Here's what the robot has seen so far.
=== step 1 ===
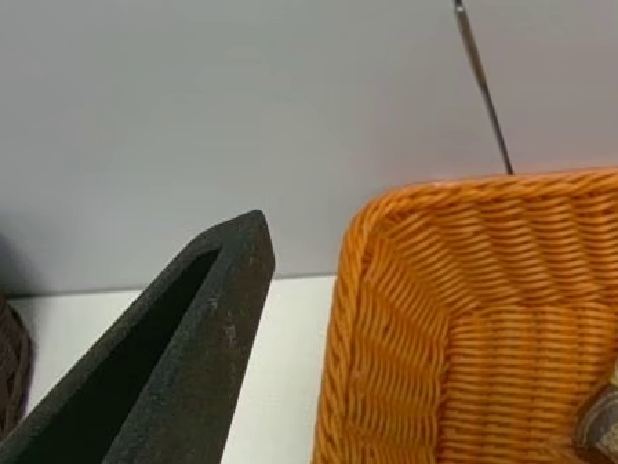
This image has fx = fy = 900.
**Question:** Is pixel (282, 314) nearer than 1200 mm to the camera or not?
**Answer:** yes

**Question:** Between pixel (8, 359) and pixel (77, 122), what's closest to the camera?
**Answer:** Of pixel (77, 122) and pixel (8, 359), the one nearer the lens is pixel (77, 122).

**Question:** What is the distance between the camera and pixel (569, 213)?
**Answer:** From the viewpoint of this photo, pixel (569, 213) is 448 mm away.

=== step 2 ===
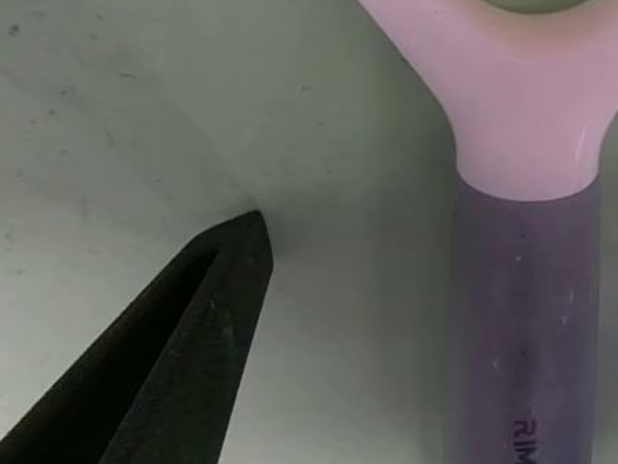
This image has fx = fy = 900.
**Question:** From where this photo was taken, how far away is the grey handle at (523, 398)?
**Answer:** The grey handle at (523, 398) is at a depth of 116 mm.

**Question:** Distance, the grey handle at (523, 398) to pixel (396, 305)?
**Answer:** Between the grey handle at (523, 398) and pixel (396, 305), the distance is 26 mm.

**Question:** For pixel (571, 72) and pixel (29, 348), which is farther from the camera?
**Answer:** Of the pair pixel (571, 72) and pixel (29, 348), the one farther out is pixel (29, 348).

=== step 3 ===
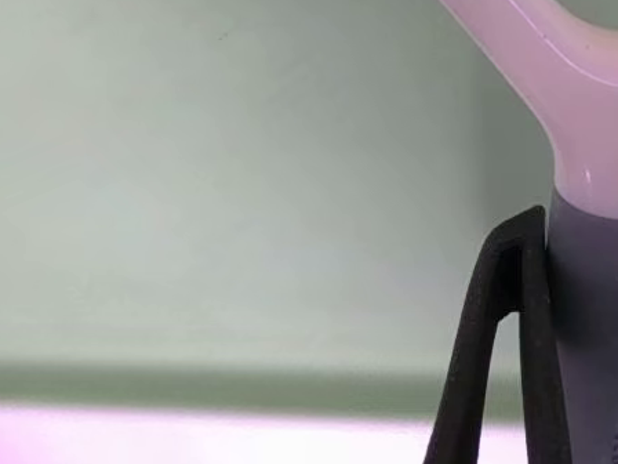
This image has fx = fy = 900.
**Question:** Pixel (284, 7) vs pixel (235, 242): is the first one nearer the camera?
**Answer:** yes

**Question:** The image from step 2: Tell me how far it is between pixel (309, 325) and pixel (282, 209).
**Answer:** The Euclidean distance from pixel (309, 325) to pixel (282, 209) measures 22 mm.

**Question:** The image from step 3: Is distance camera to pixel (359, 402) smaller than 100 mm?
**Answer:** no

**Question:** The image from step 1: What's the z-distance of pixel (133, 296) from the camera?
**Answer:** Pixel (133, 296) sits 620 mm from the camera.

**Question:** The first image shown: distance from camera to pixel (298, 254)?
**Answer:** From where the picture was taken, pixel (298, 254) is about 555 mm away.

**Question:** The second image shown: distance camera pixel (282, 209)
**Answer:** Pixel (282, 209) appears at a camera distance of 126 mm.

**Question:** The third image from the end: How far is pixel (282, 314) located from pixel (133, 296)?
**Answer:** Straight-line distance, pixel (282, 314) to pixel (133, 296): 106 mm.

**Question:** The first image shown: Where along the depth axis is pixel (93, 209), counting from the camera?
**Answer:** The range from the camera to pixel (93, 209) is 544 mm.

